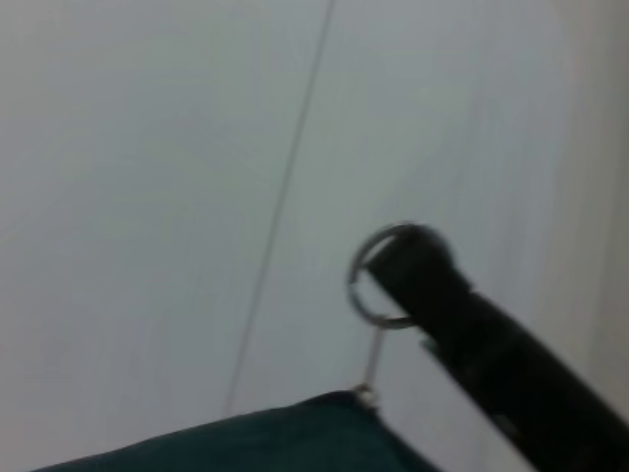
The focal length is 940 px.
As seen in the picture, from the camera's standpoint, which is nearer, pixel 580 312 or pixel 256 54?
pixel 256 54

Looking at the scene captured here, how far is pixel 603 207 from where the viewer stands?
5.210 ft

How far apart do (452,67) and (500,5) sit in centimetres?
15.3

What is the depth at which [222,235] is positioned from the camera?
2.287 ft

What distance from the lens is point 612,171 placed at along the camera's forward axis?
161.7cm

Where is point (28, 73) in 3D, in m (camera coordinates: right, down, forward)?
(-0.161, -0.092, 0.521)

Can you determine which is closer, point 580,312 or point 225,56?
point 225,56

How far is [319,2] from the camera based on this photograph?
2.559 feet

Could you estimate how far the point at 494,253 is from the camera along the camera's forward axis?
117.9 centimetres

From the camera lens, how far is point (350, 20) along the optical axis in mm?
828

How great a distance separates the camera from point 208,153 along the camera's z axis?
2.203 ft

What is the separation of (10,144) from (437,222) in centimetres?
59.3

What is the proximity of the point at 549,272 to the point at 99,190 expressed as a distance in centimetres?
92.7

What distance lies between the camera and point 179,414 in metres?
0.680

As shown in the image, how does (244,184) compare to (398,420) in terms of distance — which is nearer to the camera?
(244,184)

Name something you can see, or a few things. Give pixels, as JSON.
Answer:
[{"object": "ring", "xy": [352, 279]}]

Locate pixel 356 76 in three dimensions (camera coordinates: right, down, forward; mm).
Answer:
(38, -144, 845)

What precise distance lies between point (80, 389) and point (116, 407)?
3.9cm
